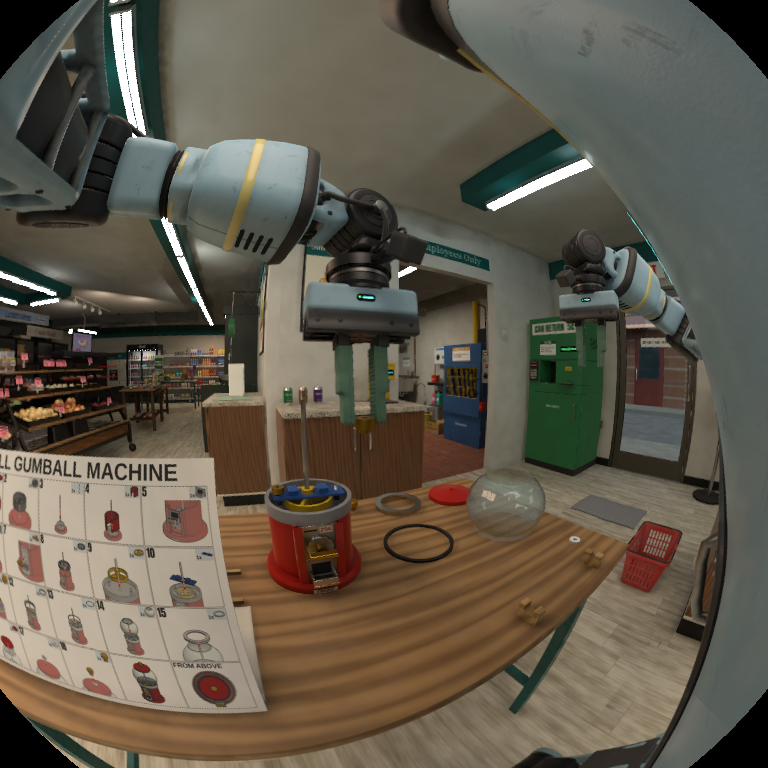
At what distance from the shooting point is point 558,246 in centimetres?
291.1

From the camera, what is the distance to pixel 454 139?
56.93 inches

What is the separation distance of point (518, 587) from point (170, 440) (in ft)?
16.512

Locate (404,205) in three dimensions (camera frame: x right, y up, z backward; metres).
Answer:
(0.192, 1.673, -2.420)

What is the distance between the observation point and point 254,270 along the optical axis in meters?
4.112

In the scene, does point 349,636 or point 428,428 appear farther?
point 428,428

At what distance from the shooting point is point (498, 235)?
2.900 meters

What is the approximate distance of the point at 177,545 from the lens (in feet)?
0.713

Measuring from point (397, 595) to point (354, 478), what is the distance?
151.3cm

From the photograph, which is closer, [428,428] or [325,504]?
[325,504]

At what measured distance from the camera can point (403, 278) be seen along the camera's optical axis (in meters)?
4.834

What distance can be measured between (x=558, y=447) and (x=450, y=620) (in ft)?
10.265

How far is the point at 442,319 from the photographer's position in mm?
5861

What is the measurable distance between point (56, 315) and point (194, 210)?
973.9 centimetres

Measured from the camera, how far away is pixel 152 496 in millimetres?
228

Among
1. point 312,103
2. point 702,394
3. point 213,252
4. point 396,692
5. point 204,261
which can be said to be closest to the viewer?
point 396,692

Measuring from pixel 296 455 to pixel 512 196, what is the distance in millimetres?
2347

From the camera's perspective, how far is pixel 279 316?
6.746ft

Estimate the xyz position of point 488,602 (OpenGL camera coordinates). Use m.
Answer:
(0.165, -0.344, -0.356)

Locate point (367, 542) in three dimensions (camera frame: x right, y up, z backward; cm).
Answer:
(-3.4, -33.1, -55.7)

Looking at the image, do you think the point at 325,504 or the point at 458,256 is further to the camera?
the point at 458,256

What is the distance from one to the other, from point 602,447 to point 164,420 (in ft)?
26.004

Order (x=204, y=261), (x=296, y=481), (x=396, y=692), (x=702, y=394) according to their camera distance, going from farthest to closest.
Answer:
(x=204, y=261) → (x=702, y=394) → (x=296, y=481) → (x=396, y=692)
